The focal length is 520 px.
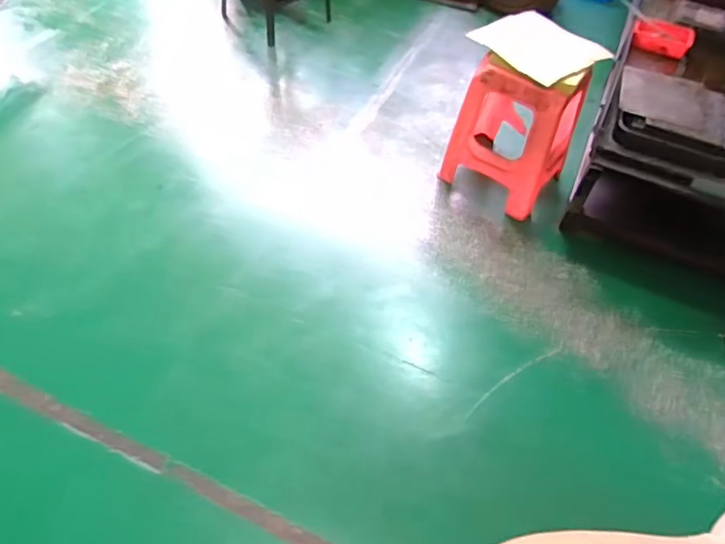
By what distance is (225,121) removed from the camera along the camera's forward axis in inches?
84.70

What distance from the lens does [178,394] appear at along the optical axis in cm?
130.7

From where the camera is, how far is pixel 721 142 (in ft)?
5.153

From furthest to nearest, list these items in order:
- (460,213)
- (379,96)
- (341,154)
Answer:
(379,96), (341,154), (460,213)

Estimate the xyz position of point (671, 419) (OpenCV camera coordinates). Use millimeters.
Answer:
(874, 417, 1451)

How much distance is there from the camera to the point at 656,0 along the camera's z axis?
223.7 cm

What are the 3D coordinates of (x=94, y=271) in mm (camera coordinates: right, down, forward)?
(-896, -3, 1735)

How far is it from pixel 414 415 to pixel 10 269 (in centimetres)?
147.1

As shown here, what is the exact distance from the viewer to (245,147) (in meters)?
2.034

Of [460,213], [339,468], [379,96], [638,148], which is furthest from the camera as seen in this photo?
[379,96]

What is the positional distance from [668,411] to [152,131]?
2095 millimetres

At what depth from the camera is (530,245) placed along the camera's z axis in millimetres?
1819

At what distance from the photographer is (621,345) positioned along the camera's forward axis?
1.587 meters

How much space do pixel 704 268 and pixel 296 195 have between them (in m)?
1.422

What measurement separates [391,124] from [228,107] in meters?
0.698

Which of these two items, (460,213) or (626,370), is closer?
(626,370)

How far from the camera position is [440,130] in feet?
7.020

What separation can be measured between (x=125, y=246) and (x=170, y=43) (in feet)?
4.076

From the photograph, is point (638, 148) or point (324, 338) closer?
point (324, 338)

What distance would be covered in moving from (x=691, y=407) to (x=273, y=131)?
5.741 ft

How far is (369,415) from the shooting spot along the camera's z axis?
1384mm

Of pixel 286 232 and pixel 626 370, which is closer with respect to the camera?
pixel 626 370

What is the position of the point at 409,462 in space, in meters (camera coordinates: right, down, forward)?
(0.126, 0.503, 1.364)
